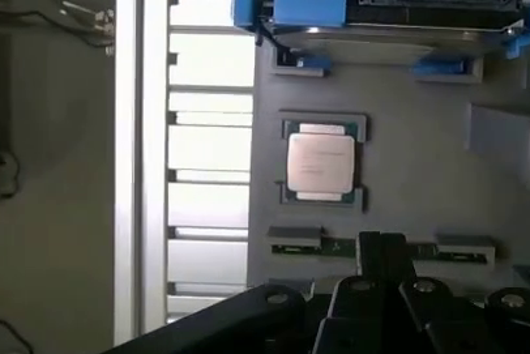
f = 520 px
<question>What is the distance between the camera and the small square silvery-grey cpu?</question>
<answer>~32.7 centimetres</answer>
<question>Estimate the small square silvery-grey cpu's real width, not how big it looks in the image.</question>
<answer>~4.2 centimetres</answer>
